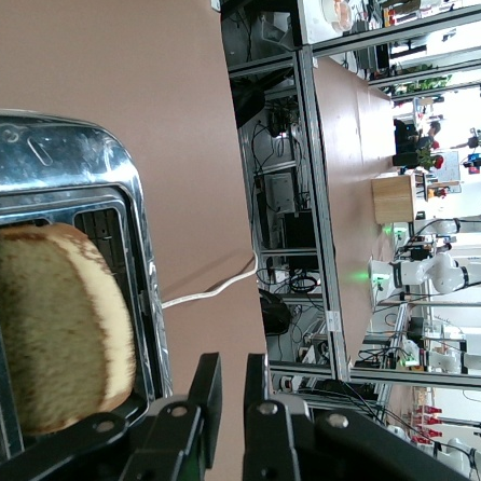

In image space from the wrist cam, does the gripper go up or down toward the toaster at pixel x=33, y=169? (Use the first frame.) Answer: Up.
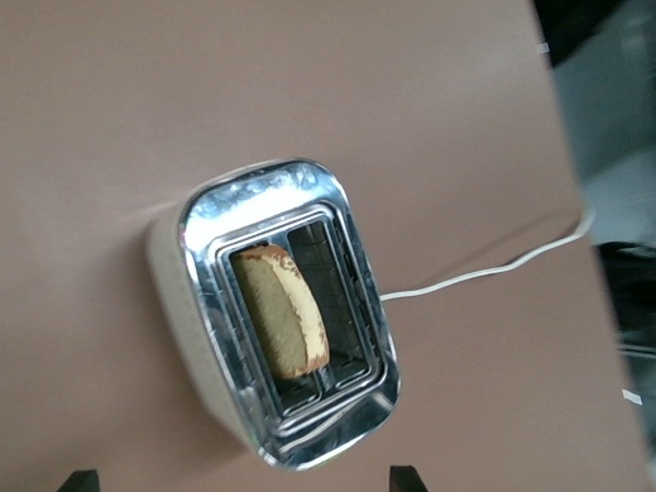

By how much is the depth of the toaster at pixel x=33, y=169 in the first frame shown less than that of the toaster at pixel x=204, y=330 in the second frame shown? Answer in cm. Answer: 16.3 centimetres.
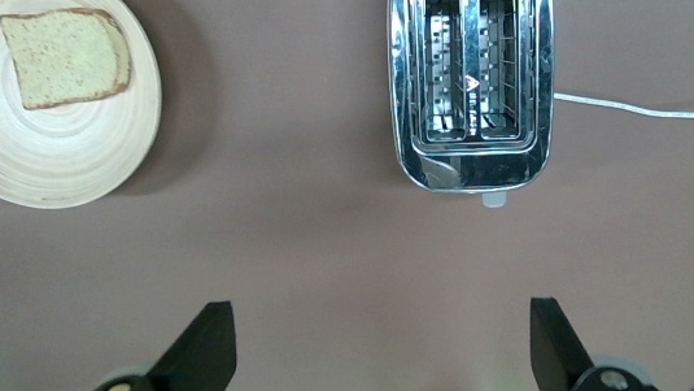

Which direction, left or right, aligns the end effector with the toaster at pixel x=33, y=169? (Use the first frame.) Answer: Left.
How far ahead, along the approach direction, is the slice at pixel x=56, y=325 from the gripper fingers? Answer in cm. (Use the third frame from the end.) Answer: About 4.0 centimetres.
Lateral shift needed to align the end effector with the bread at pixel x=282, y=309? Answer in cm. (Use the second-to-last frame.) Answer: 1.6 centimetres to the right.
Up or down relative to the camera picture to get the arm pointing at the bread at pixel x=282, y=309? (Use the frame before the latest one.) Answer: Up.
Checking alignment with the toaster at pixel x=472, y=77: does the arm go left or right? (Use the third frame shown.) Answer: Right.
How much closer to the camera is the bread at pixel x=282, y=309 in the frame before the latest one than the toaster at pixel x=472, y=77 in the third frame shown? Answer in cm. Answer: 11.7 centimetres.
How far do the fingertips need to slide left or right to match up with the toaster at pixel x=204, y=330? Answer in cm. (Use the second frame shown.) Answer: 4.4 centimetres to the left.
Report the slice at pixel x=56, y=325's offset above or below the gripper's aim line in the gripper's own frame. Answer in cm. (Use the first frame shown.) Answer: 0.6 centimetres up.
